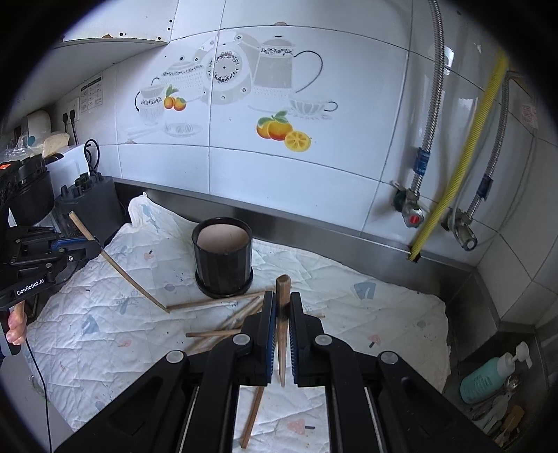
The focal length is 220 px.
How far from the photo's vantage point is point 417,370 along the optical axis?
0.269 meters

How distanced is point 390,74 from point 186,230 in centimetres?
52.2

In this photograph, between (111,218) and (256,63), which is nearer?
(256,63)

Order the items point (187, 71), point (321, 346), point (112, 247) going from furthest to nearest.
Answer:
point (112, 247) → point (187, 71) → point (321, 346)

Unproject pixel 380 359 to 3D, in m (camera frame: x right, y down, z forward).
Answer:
(0.033, 0.039, 0.056)

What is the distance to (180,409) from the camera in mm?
43

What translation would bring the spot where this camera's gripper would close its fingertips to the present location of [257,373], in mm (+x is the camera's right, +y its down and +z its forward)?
(-9, 8, -68)

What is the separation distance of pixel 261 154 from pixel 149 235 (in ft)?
1.144

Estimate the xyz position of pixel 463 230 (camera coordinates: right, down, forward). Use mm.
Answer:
(326, -17, 278)

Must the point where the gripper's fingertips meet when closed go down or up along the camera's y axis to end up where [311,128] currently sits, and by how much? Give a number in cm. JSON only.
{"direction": "up", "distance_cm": 22.4}

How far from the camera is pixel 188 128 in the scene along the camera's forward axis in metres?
0.369

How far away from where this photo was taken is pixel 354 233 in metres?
0.394

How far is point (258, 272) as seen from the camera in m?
0.436

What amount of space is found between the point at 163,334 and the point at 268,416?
0.208 meters

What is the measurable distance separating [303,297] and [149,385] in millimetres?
369

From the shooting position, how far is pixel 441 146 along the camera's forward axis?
264mm

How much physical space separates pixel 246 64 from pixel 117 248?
1.624ft

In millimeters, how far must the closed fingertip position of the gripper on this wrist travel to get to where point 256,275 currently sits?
306

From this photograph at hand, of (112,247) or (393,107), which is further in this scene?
(112,247)

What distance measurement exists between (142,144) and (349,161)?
0.483m

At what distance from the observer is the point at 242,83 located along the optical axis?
298 millimetres

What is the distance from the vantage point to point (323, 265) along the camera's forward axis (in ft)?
1.368

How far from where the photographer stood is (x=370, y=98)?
0.264 metres

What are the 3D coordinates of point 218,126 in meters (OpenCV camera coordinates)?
(-0.117, -0.218, 0.355)

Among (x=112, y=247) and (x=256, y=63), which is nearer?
(x=256, y=63)

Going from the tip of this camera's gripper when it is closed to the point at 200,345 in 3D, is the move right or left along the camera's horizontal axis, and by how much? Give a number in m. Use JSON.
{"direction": "left", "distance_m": 0.126}

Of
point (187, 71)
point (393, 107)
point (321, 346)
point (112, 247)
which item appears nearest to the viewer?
point (321, 346)
